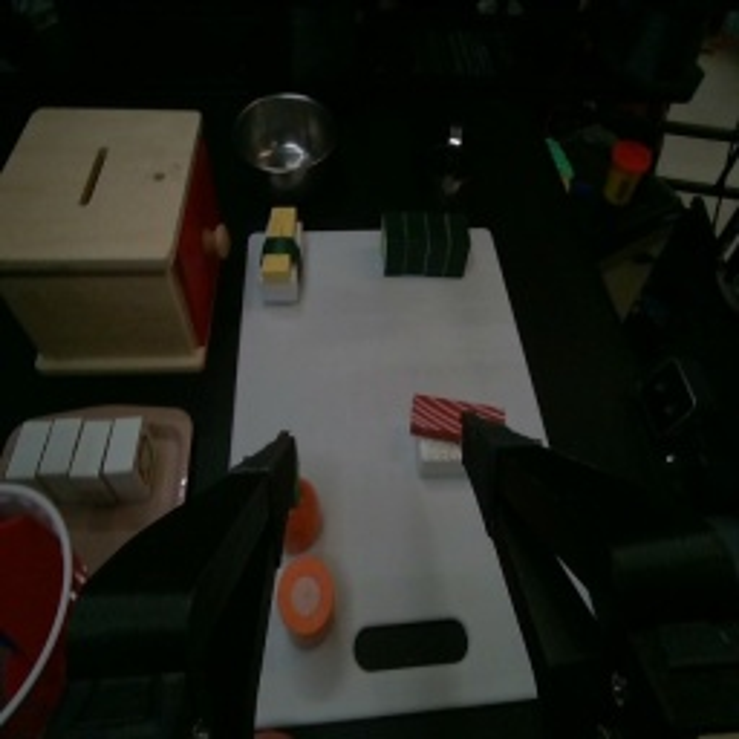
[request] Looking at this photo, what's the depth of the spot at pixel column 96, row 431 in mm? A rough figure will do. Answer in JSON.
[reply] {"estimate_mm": 315}
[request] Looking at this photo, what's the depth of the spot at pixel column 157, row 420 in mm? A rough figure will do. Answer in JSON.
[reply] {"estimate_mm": 359}
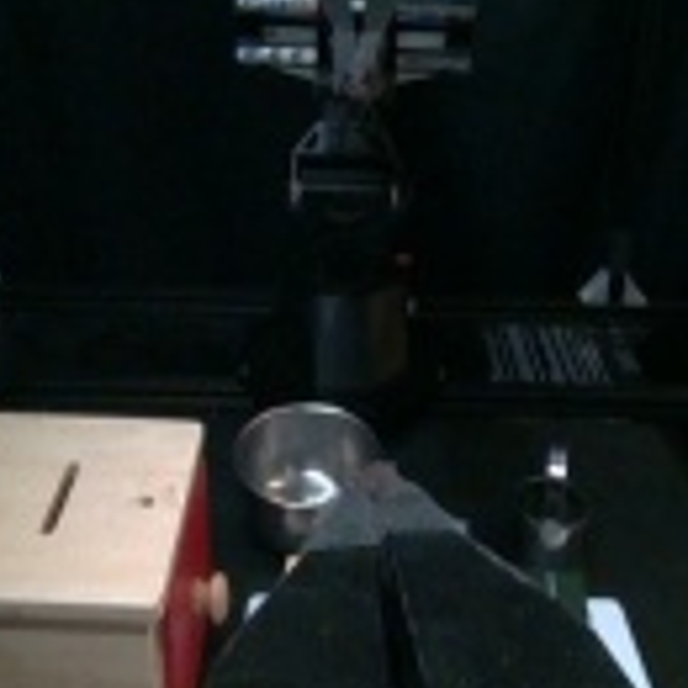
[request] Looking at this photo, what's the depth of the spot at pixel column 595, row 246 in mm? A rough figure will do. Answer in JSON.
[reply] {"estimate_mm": 949}
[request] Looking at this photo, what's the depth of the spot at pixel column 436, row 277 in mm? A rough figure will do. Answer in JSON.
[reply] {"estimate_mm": 963}
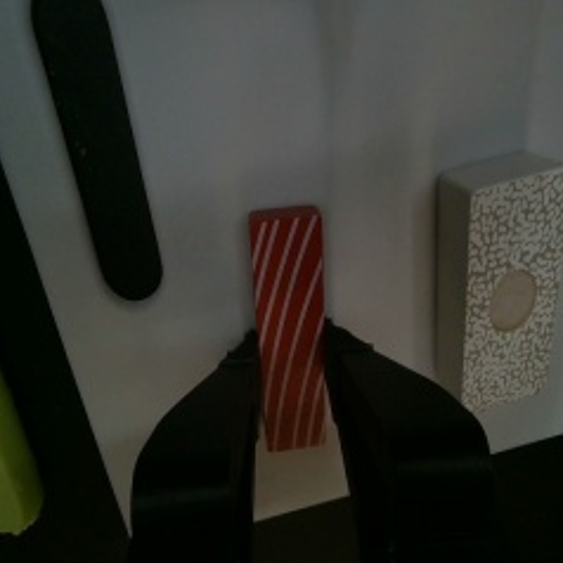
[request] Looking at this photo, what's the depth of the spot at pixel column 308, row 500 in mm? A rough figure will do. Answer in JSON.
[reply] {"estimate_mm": 167}
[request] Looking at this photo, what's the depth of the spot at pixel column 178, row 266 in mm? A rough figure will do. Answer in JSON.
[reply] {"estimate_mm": 130}
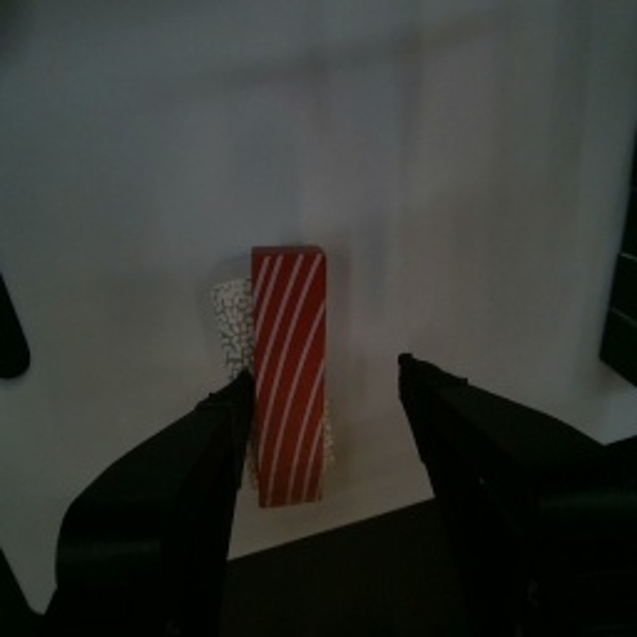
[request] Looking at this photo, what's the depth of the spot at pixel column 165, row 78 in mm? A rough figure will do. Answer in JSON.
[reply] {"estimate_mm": 128}
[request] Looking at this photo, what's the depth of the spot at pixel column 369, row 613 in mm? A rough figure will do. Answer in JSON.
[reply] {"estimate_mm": 212}
